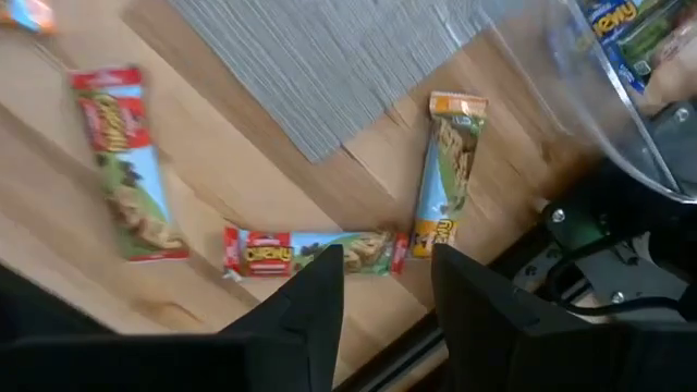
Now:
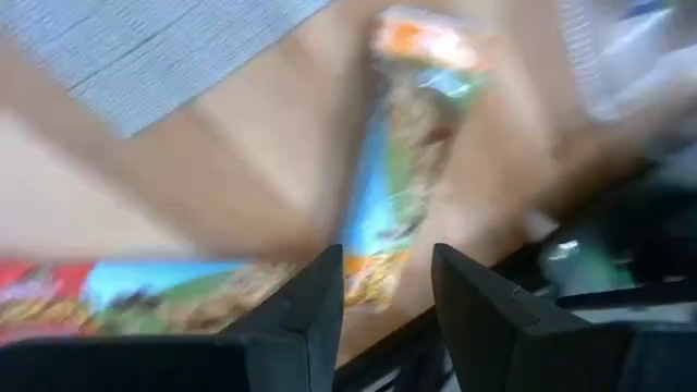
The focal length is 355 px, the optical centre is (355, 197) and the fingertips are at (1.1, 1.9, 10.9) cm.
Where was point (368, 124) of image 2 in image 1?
[429, 147]
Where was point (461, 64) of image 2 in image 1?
[471, 113]
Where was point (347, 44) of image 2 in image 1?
[417, 108]
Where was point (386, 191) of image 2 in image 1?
[440, 182]
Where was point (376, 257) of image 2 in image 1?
[441, 222]
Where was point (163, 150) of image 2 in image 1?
[329, 168]
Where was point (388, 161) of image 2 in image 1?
[440, 166]
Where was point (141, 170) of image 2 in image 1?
[319, 179]
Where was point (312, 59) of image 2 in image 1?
[399, 117]
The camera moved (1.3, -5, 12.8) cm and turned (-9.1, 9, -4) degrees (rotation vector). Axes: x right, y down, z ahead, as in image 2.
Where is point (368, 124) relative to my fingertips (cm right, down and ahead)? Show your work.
In image 1: (429, 147)
Lens distortion: small
Without the rotation = (429, 147) rotated by (9.1, -9, 4) degrees = (379, 93)
Shift in y = 93 − 124 = -31 px
Pixels from centre = 93 − 197 = -104 px
Depth = (focal length × move down − pixels from centre × move ahead) / shift = (355 × (-5) − (-104) × 12.8) / (-31) = (-1775 − (-1331.2)) / (-31) = -443.8 / (-31) = 14.3 cm
Right of the camera = (x − centre x) × depth / focal length = (368 − 355) × 14.3 / 355 = 0.5 cm
Down from the camera = (y − centre y) × depth / focal length = (124 − 197) × 14.3 / 355 = -2.9 cm
Offset = (right, down, depth) − fingertips = (0.5, -2.9, 14.3) − (1.1, 1.9, 10.9) = (-0.6, -4.8, 3.4) cm
Between the fingers? no
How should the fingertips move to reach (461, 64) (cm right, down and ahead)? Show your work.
In image 1: (471, 113)
Lens distortion: small, but the parallax is too slight for a reliable depth
Estimated depth ≈ 13.9 cm
Right of the camera = (x − centre x) × depth / focal length = (461 − 355) × 13.9 / 355 = 4.2 cm
Down from the camera = (y − centre y) × depth / focal length = (64 − 197) × 13.9 / 355 = -5.2 cm
Offset = (right, down, depth) − fingertips = (4.2, -5.2, 13.9) − (1.1, 1.9, 10.9) = (3.1, -7.1, 3.0) cm
Between the fingers? no
